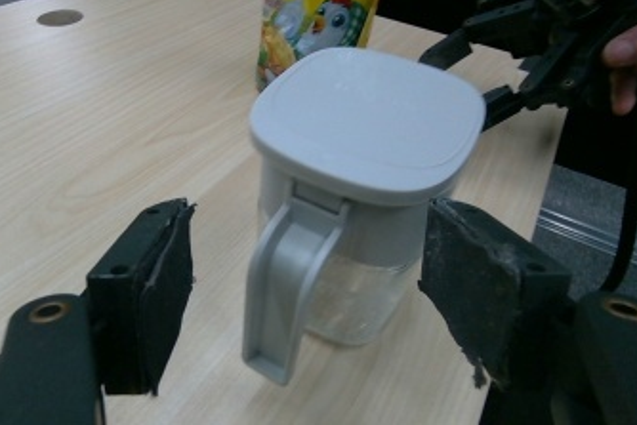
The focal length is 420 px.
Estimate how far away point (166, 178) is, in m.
0.282
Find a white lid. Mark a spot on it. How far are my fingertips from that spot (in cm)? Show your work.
Where the fingertips would meet: pixel (311, 224), depth ≈ 11.4 cm
White lid: pixel (367, 119), depth ≈ 14.2 cm
Forward = object depth - fingertip depth = 14.2 - 11.4 = 2.8 cm
Right of the fingertips ≈ 2.1 cm
Down from the fingertips ≈ -3.4 cm
Straight-line distance = √(forward² + right² + down²) = √(2.8² + 2.1² + (-3.4)²) = 4.9 cm
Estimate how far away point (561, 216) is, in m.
1.253
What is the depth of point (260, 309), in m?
0.151
